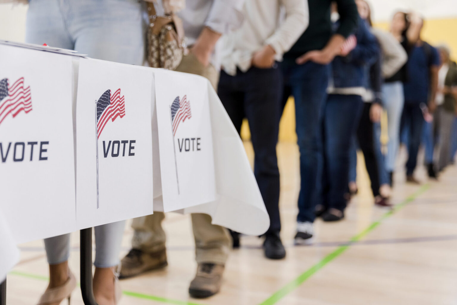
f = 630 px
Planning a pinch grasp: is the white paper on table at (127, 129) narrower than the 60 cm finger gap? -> yep
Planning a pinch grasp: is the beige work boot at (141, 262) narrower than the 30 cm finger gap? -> yep
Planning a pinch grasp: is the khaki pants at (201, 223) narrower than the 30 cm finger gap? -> nope
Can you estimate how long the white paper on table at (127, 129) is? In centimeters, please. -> It's about 48.1 cm long.
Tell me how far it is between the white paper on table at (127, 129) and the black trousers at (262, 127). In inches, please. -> About 53.7 in apart.
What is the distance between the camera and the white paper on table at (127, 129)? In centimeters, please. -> Depth: 194.4 cm.
